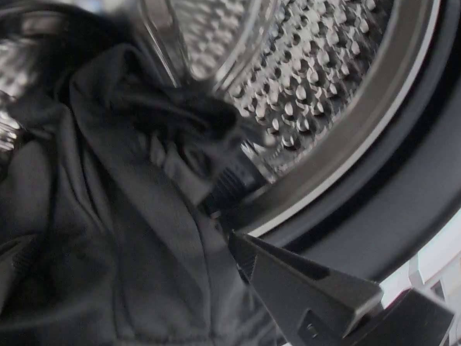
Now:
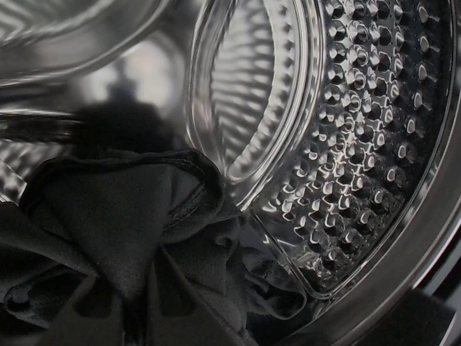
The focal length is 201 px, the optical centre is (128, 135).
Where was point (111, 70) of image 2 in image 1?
out of view
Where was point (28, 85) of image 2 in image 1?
out of view
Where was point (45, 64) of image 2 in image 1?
out of view
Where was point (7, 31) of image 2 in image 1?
out of view
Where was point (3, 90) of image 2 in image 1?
out of view
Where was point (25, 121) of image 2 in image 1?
out of view
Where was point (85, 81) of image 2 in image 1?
out of view
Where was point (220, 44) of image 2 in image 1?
out of view
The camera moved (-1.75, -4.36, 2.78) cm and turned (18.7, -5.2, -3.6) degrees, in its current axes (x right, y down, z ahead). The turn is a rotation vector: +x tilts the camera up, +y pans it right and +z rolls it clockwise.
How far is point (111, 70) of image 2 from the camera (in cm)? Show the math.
Match in image 1: out of view, so can't triangulate
Depth ≈ 15.0 cm
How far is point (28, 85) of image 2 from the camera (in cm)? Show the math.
Match in image 1: out of view, so can't triangulate
Depth ≈ 15.7 cm
